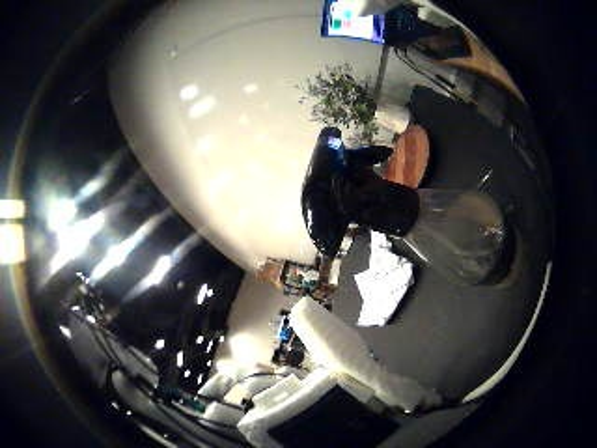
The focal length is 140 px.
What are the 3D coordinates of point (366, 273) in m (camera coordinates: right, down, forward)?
(0.287, 0.220, 0.537)

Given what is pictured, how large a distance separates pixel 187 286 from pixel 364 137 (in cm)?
449.2

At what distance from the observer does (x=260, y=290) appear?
5247 millimetres

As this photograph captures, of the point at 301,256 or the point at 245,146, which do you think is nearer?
the point at 245,146

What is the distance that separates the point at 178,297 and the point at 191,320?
1005 millimetres

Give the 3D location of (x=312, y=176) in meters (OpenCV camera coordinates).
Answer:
(0.008, -0.024, 0.074)

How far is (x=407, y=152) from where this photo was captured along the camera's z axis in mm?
361

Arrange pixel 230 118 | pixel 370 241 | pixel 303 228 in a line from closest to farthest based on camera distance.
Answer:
pixel 370 241
pixel 230 118
pixel 303 228

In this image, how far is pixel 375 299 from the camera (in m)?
0.372

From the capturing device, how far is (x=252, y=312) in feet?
15.595

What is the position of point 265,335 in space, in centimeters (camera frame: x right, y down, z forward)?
(-116.3, 415.5, 420.6)

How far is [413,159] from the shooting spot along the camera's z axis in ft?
1.073

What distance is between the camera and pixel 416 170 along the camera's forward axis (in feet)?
1.005

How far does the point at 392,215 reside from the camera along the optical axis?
0.066m

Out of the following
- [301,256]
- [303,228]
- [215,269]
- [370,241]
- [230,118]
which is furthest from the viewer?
[215,269]

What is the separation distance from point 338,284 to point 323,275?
717mm

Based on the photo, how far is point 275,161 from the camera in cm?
104.4

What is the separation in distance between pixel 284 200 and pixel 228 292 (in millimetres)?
5048

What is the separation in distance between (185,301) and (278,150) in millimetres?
4325

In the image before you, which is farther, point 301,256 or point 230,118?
point 301,256

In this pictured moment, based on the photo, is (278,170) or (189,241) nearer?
(278,170)

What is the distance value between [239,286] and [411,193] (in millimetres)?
6498

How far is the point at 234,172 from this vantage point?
1257mm
